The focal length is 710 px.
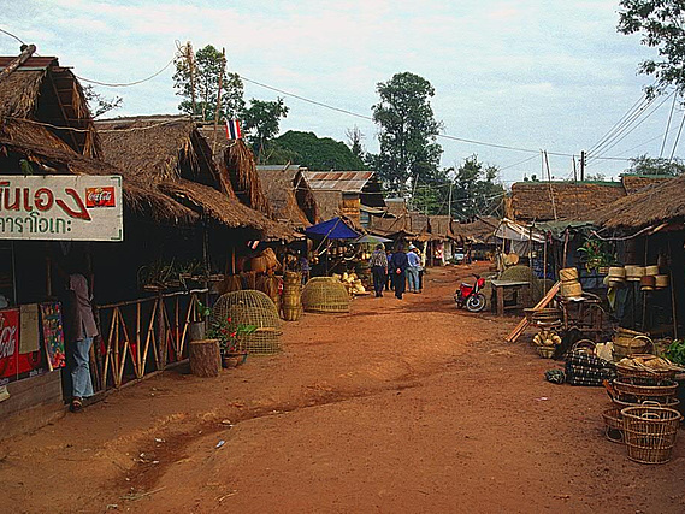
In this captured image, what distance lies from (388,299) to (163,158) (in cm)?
1422

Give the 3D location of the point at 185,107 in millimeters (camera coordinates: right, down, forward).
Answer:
(-8054, -7684, 36549)

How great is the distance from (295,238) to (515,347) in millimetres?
7249

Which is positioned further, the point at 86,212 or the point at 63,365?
the point at 63,365

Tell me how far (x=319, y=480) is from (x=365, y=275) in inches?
934

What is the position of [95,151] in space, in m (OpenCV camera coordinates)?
(-3.44, -1.48, 9.92)

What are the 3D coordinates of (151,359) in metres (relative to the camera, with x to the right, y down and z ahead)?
(-3.11, 1.66, 11.54)

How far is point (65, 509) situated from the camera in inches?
234

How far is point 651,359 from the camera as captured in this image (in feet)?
25.6

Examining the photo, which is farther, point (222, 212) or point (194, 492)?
point (222, 212)

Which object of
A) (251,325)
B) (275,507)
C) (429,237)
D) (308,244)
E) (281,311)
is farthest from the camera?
(429,237)

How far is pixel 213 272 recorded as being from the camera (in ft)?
49.9

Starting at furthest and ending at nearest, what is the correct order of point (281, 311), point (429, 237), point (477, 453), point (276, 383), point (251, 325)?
point (429, 237)
point (281, 311)
point (251, 325)
point (276, 383)
point (477, 453)

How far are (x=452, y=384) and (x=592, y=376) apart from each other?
2.07m

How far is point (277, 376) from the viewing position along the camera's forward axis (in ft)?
37.9

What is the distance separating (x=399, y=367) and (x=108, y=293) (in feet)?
16.9

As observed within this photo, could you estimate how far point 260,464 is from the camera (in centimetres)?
691

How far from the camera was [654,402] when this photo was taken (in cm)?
727

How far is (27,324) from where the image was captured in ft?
25.0

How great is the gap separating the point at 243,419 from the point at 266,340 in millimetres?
4197

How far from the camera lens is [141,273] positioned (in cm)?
1097

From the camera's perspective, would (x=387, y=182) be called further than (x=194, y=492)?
Yes

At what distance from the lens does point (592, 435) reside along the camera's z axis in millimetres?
7812
